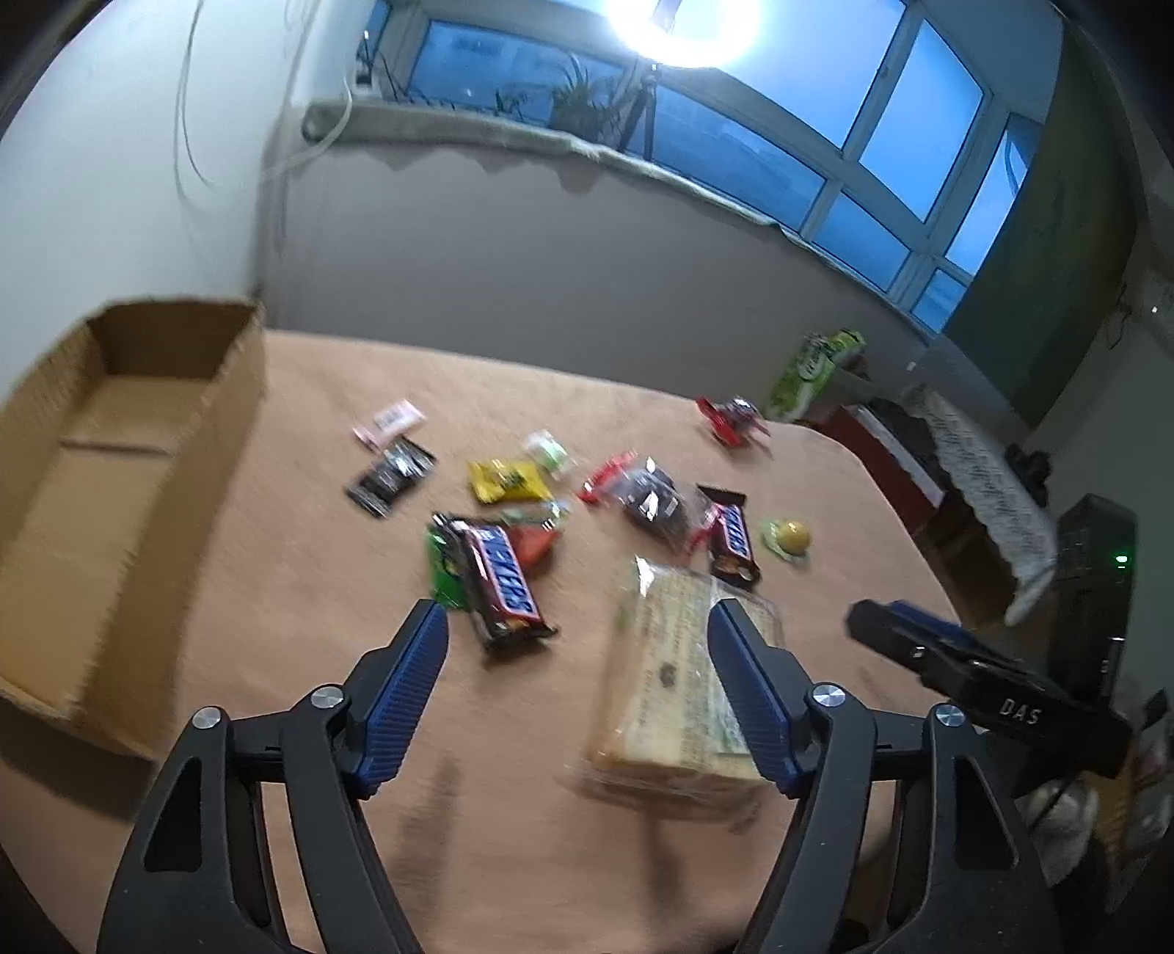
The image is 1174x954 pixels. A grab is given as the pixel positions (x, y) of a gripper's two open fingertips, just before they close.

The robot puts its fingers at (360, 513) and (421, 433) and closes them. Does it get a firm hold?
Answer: Yes

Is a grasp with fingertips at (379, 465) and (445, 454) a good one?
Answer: No

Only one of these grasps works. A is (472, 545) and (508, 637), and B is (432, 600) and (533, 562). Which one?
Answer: B

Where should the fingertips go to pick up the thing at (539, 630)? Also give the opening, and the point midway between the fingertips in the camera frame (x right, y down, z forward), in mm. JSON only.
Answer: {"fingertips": [[444, 613], [529, 566]], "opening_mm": 53, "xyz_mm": [-43, 48, 210]}

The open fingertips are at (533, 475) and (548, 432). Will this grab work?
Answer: No

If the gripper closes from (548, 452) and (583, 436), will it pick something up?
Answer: No

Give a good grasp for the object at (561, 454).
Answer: [[514, 464], [565, 442]]

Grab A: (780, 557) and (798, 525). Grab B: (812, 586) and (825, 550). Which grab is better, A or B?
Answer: A

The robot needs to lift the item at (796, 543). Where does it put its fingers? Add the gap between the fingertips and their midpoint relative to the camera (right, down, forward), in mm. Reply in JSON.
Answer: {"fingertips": [[777, 513], [805, 567]], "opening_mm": 54, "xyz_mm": [166, 40, 325]}

